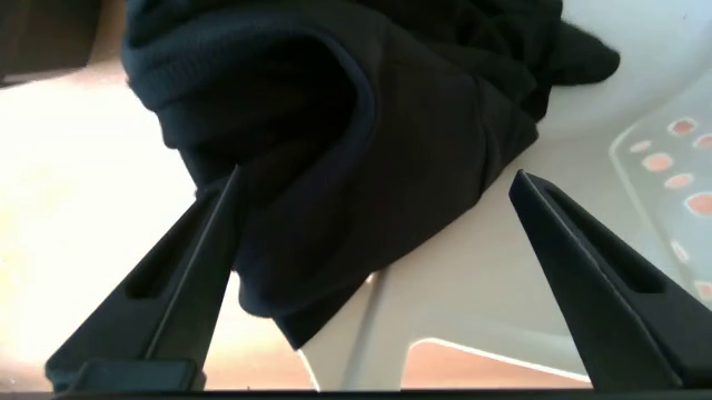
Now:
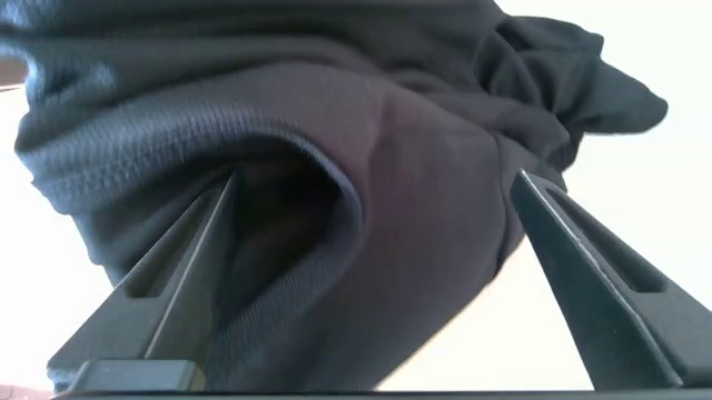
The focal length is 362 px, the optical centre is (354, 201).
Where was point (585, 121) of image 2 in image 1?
[551, 74]
